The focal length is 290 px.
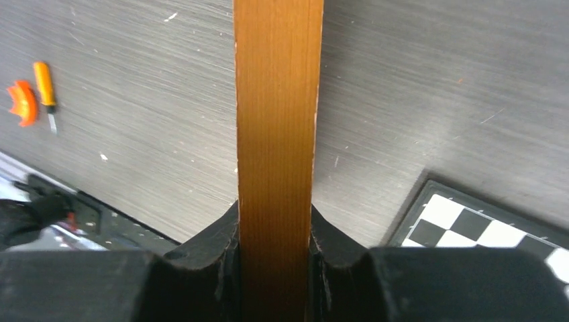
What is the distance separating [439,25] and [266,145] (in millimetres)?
332

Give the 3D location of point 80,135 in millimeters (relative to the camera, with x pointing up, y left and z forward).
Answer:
(56, 378, 543)

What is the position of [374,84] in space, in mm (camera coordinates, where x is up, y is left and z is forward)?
(99, -114, 355)

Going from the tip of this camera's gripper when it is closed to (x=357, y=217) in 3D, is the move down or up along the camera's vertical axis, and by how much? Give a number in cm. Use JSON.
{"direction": "down", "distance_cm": 5.7}

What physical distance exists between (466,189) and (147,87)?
0.480 m

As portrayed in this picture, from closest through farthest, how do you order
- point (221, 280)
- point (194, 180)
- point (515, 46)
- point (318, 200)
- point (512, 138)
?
point (221, 280) → point (515, 46) → point (512, 138) → point (318, 200) → point (194, 180)

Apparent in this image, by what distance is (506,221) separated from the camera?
337mm

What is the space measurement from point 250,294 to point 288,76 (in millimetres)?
67

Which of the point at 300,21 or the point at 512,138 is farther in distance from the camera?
the point at 512,138

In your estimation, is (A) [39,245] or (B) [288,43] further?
(A) [39,245]

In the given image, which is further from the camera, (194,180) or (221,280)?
(194,180)

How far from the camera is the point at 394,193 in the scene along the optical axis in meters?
0.389

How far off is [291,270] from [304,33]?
0.067 metres

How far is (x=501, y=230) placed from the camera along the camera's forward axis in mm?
342

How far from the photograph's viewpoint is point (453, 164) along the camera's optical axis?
13.96 inches

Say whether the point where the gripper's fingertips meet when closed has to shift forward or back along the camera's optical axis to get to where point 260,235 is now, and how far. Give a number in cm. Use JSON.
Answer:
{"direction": "back", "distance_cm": 6.3}

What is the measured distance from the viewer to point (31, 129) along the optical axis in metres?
0.584

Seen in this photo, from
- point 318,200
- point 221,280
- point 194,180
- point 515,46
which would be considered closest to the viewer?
point 221,280

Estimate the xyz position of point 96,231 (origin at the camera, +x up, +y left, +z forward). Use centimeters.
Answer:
(-14.0, 38.8, 60.6)

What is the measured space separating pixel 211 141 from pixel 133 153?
0.164 metres

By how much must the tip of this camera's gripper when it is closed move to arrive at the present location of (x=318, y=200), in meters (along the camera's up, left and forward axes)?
(-0.035, -0.058, 0.279)

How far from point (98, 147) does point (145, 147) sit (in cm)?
11.3

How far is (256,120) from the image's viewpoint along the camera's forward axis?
75 mm

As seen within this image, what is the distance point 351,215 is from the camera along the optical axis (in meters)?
0.419

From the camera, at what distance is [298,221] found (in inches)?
3.31

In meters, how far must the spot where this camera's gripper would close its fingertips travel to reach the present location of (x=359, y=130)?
0.259

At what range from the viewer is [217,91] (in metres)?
0.425
